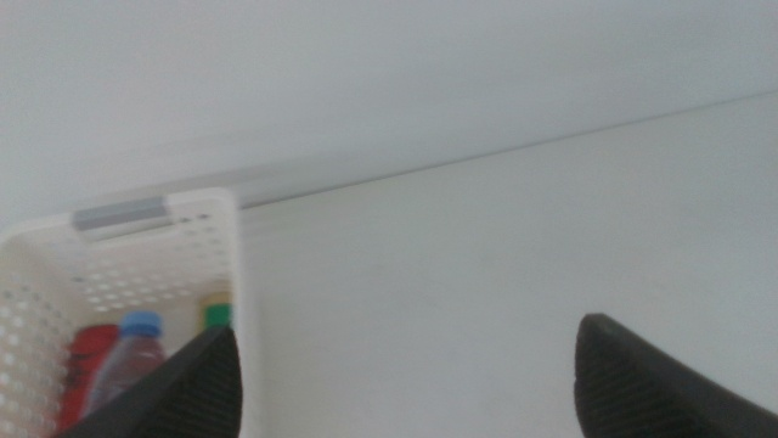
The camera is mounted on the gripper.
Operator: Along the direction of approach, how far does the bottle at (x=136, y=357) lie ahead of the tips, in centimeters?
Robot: Roughly 26.5 cm ahead of the tips.
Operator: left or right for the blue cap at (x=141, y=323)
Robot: The blue cap at (x=141, y=323)? left.
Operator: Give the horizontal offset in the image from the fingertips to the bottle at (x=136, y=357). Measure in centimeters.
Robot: From here, 20.1 cm to the left.
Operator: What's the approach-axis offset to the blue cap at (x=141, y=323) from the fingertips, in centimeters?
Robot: Close to 28.7 cm.
